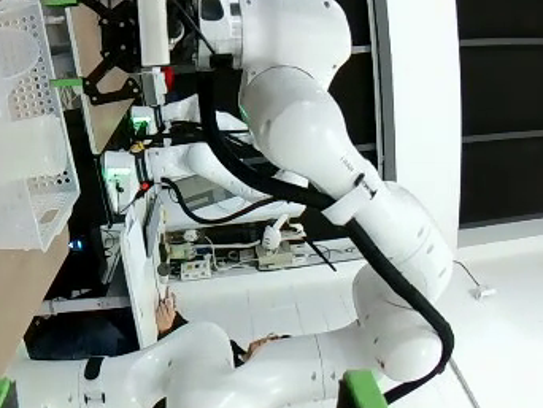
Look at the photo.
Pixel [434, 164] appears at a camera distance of 507.4 centimeters.
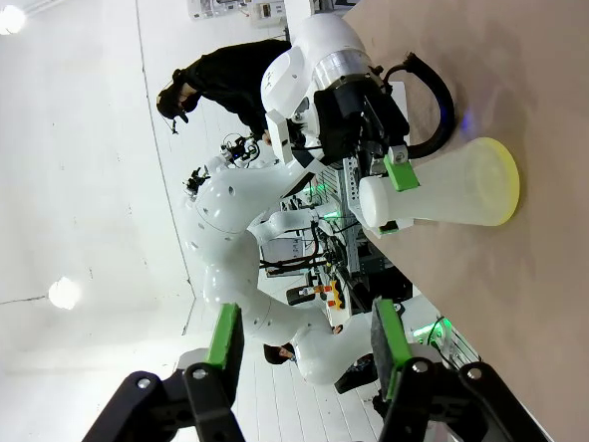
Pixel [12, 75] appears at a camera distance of 311.3 centimeters.
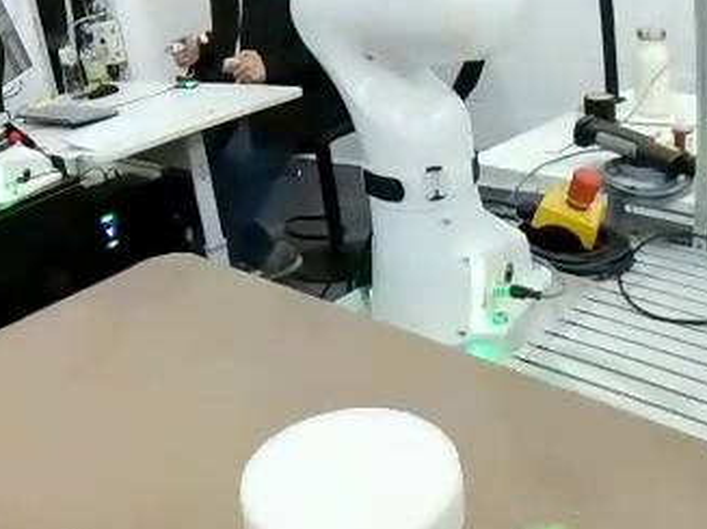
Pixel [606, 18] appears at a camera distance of 140.8 centimeters.
